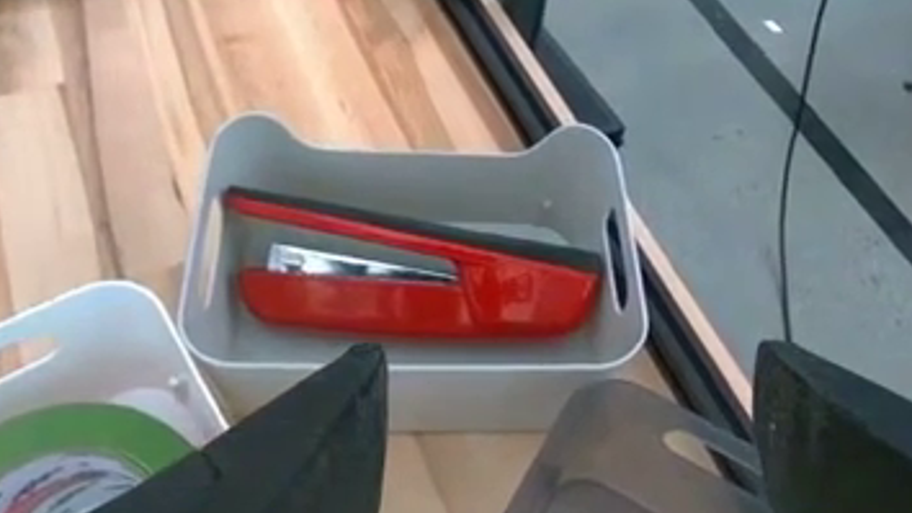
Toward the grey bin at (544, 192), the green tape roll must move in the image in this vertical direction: up.
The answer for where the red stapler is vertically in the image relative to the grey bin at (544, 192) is down.
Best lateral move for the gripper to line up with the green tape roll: left.
